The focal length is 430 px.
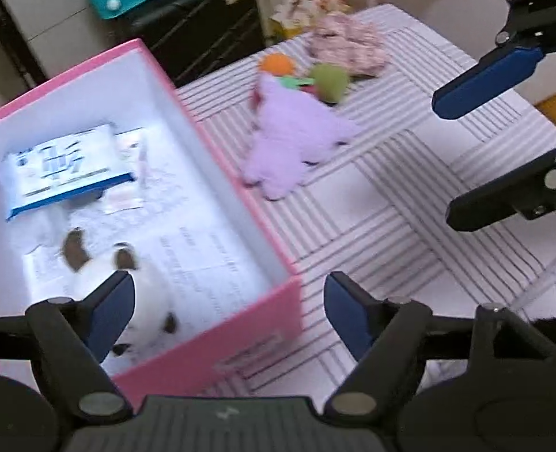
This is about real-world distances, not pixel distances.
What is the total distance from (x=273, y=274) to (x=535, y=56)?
210 millimetres

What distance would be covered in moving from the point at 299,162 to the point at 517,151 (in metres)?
0.228

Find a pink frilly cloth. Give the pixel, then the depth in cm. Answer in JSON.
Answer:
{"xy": [347, 45], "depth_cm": 44.3}

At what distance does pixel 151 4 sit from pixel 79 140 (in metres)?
0.621

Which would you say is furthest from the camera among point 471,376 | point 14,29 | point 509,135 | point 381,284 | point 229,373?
point 14,29

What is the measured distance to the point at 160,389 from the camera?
0.249m

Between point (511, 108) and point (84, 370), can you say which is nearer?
point (84, 370)

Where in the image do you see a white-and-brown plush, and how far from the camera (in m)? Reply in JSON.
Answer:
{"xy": [146, 290], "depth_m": 0.290}

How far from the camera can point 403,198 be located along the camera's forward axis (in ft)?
1.231

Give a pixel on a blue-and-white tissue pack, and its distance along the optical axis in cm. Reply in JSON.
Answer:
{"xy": [59, 169], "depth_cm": 36.2}

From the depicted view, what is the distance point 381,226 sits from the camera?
0.363m

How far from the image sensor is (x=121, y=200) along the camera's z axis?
1.263 feet

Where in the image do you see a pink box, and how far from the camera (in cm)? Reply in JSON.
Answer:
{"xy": [238, 192], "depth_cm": 26.7}

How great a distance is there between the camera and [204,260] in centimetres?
35.7

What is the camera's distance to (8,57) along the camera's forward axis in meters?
1.101

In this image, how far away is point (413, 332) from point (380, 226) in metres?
0.276

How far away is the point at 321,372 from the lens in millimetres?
306

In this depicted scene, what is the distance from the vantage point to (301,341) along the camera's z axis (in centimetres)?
31.9

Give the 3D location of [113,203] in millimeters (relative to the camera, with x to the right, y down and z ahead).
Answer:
(-154, -20, 386)

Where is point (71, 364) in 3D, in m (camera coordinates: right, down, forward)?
(-0.038, 0.027, 0.072)

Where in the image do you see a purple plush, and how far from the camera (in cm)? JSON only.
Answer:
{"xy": [290, 146], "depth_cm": 37.4}

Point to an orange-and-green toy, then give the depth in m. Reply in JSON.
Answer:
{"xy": [278, 64], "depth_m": 0.436}

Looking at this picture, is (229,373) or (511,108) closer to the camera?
(229,373)
